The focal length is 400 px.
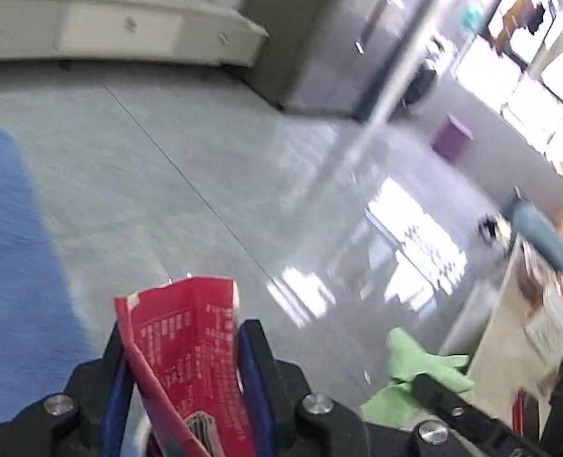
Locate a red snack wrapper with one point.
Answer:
(187,384)

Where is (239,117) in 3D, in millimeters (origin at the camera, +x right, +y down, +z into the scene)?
(-194, -549, 1898)

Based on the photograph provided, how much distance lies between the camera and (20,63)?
4.439ft

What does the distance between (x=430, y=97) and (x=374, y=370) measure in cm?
339.0

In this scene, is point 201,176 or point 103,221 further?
point 201,176

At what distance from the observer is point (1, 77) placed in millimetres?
1217

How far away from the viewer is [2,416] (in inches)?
7.74

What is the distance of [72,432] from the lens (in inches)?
2.60

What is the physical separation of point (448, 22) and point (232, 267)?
3226mm

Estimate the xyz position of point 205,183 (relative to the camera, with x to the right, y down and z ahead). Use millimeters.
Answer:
(-259, -154, 1337)

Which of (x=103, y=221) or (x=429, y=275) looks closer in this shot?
(x=103, y=221)

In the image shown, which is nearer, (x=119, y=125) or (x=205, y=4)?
(x=119, y=125)

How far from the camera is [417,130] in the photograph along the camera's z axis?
3.809m

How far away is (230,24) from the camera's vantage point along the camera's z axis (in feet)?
6.051

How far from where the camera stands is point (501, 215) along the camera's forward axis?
3282 millimetres

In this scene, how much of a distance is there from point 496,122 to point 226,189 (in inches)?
126.37

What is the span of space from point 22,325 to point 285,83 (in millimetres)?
2058

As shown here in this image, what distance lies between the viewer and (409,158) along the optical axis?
2870mm
